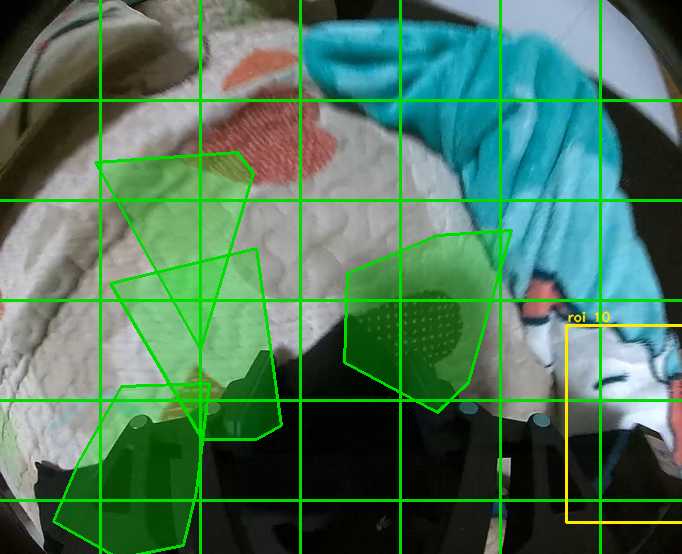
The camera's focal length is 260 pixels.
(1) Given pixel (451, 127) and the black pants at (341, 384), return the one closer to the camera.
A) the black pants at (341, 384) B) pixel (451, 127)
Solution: A
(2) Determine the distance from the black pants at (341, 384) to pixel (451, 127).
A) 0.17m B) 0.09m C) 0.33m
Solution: A
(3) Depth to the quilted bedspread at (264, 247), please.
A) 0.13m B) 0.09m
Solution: A
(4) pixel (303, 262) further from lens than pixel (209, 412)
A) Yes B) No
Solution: A
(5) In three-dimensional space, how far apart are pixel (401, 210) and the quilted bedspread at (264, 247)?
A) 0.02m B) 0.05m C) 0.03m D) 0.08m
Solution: D
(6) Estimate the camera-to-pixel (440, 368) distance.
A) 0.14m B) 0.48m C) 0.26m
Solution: A
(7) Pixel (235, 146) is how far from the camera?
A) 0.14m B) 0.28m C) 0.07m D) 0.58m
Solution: A
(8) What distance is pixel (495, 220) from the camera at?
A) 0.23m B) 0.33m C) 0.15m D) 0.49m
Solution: C
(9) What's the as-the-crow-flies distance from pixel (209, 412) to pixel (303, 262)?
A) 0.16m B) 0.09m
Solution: B
